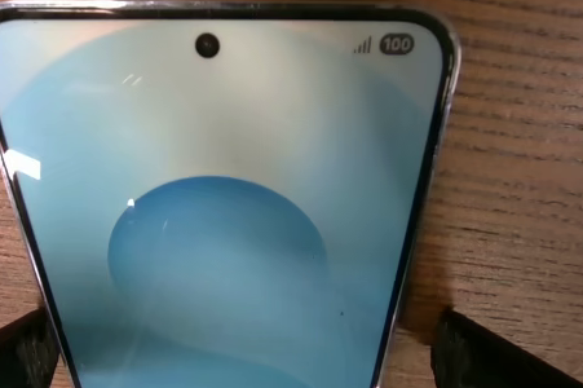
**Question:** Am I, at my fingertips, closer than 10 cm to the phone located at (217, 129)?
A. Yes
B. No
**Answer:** A.

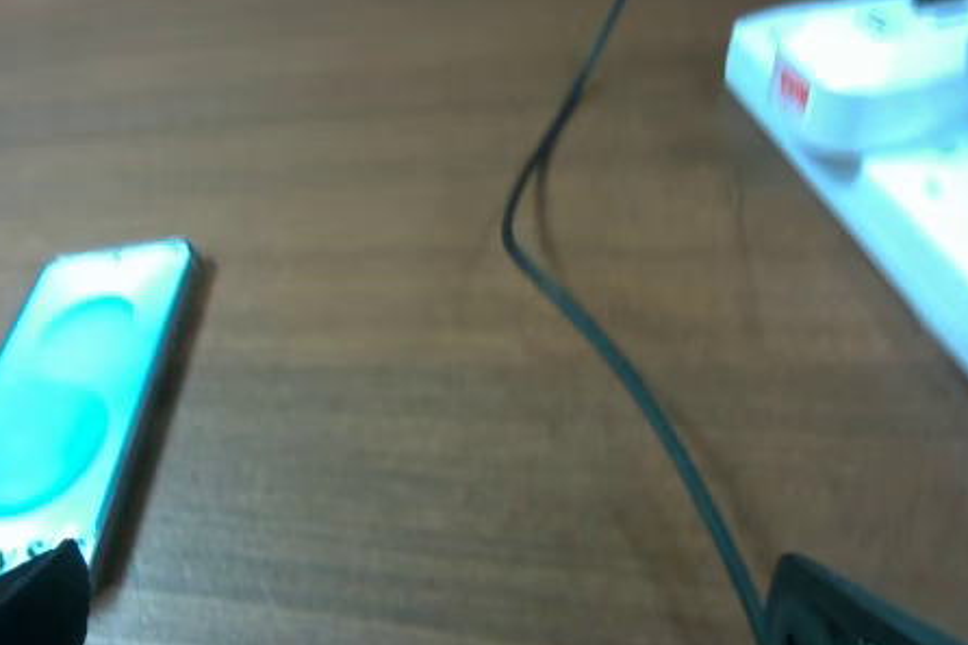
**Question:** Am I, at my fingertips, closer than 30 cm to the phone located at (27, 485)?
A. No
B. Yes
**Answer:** B.

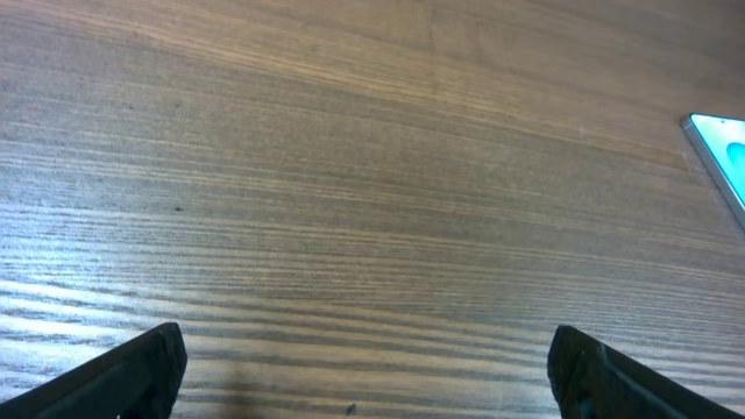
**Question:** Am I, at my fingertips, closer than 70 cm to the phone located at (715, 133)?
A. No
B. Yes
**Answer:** B.

